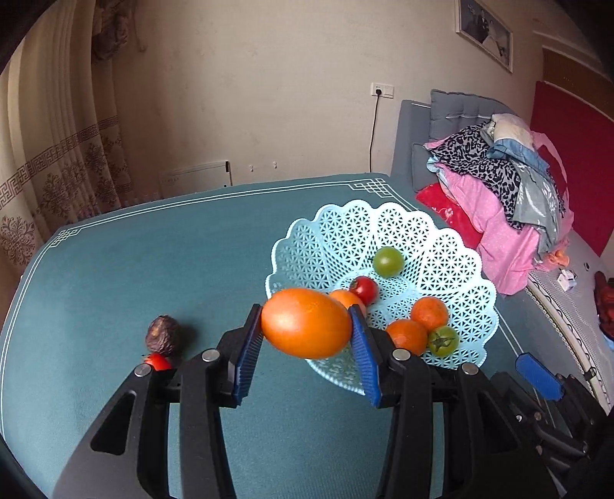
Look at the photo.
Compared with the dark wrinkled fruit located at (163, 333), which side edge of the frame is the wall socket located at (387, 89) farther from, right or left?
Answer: Left
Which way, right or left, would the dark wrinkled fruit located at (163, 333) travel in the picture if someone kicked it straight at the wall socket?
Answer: Right
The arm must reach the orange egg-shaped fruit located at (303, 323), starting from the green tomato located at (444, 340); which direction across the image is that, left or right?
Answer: Left
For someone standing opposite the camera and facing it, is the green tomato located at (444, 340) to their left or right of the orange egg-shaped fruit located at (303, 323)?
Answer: Left
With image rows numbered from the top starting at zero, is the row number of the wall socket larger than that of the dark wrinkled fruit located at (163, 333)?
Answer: No
